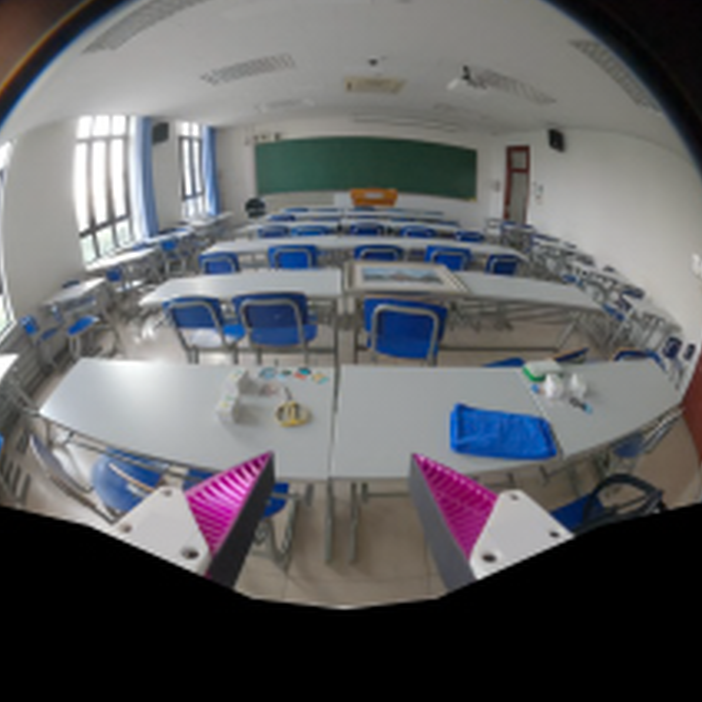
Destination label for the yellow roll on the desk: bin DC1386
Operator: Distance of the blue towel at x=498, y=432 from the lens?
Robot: about 0.65 meters
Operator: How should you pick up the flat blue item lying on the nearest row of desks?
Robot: Pinch an edge and lift gently
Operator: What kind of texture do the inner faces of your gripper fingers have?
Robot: Ridged, with parallel ribs
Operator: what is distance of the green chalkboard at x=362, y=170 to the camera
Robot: about 6.06 meters
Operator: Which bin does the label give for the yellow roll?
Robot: The label says the yellow roll goes in bin DC1386.
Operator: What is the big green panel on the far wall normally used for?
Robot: Writing on with chalk
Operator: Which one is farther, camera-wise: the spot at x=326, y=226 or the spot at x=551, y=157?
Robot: the spot at x=551, y=157
